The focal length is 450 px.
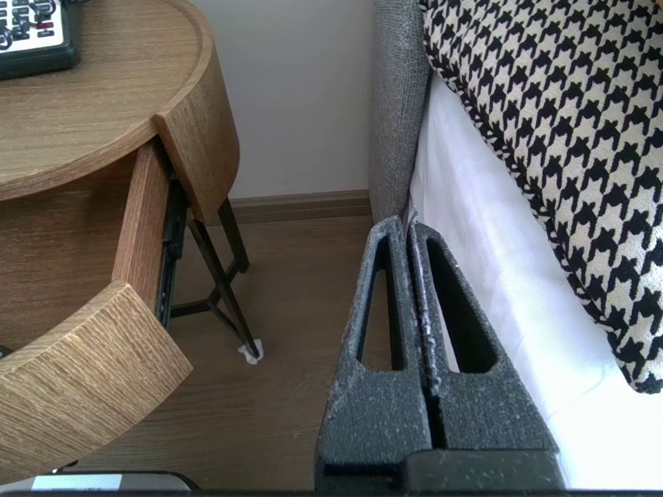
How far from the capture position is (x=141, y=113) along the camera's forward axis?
0.395 m

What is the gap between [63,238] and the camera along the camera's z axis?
445 mm

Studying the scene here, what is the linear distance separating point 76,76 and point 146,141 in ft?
0.378

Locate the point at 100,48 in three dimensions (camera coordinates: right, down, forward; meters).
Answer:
(-0.235, -0.204, 0.467)

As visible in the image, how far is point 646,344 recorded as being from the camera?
168mm

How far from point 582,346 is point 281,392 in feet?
2.116

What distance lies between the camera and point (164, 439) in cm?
77.0

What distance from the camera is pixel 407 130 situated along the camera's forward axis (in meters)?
0.463

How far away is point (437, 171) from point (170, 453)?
2.155 feet

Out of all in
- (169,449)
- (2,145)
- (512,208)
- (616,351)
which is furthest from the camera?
(169,449)

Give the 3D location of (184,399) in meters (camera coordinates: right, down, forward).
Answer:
(-0.262, 0.270, 0.811)

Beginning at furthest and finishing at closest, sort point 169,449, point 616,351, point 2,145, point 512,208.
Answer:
1. point 169,449
2. point 2,145
3. point 512,208
4. point 616,351

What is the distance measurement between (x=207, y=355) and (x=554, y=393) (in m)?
0.728

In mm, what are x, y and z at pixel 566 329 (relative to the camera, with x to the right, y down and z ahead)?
(130, 45, 235)

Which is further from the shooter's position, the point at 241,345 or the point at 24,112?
the point at 241,345

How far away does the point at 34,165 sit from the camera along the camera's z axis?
1.194 ft

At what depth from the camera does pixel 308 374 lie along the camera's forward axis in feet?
2.671

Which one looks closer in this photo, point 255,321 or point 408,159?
point 408,159

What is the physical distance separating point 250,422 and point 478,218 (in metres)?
0.621

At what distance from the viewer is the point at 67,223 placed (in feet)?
1.493

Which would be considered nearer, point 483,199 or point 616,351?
point 616,351

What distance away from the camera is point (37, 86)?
1.413 feet

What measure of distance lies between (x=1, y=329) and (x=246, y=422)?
47.0 centimetres
